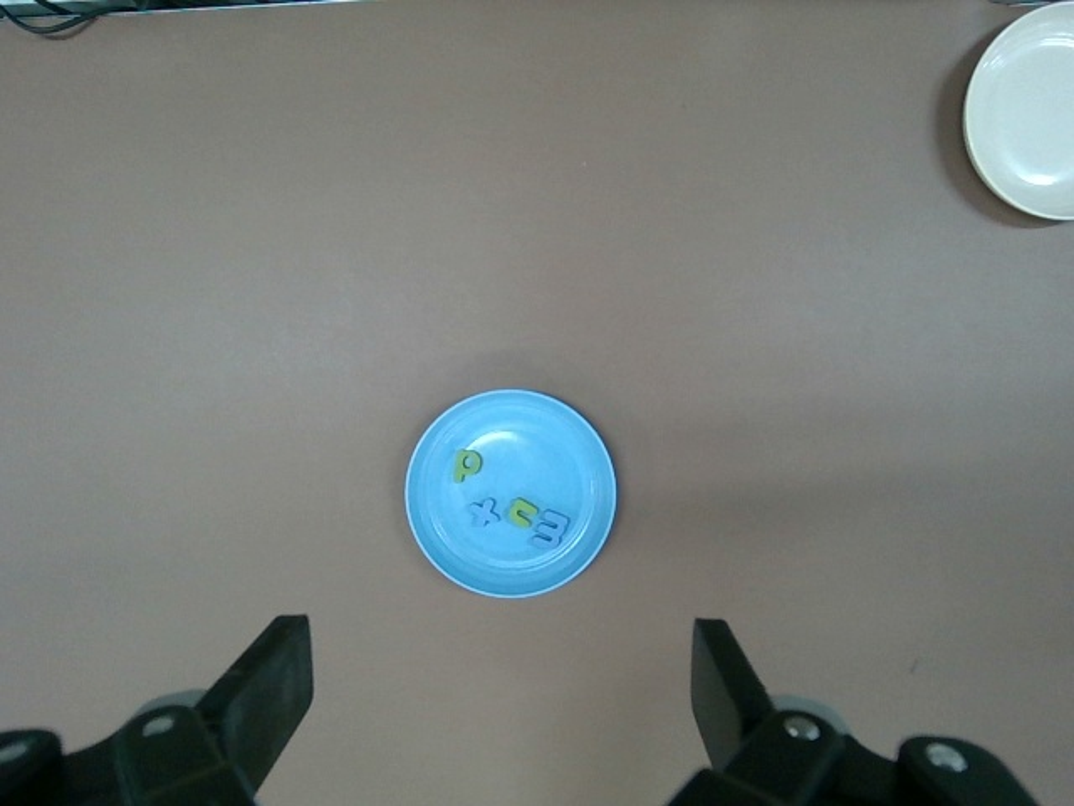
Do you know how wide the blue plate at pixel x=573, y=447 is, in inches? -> I'd estimate 7.9 in.
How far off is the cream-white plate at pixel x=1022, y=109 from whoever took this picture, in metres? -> That's 0.616 m.
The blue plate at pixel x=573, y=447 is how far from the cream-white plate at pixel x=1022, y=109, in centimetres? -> About 53.6 cm, straight-line.
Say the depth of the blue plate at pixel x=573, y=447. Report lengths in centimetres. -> Looks like 63.1 cm.
